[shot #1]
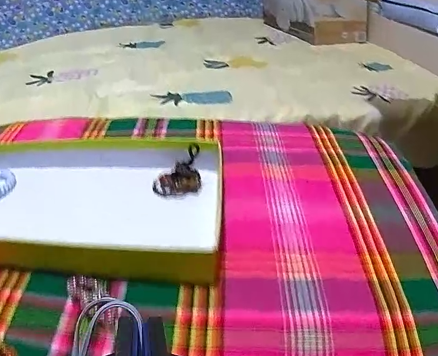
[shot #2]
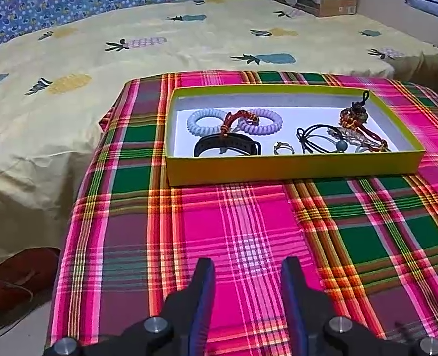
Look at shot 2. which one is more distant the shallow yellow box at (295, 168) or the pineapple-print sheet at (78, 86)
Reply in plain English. The pineapple-print sheet, by depth.
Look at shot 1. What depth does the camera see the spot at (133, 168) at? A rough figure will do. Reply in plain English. It's roughly 361 millimetres from the lens.
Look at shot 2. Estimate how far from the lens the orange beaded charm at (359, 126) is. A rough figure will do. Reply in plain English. 347 millimetres or so.
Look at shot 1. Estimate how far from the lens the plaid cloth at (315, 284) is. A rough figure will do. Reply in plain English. Depth: 247 millimetres.
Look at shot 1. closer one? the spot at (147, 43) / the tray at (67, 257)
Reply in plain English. Looks like the tray at (67, 257).
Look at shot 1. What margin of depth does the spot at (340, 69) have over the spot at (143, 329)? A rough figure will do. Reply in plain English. My estimate is 918 millimetres.
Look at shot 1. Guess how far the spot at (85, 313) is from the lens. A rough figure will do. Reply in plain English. The depth is 211 millimetres.
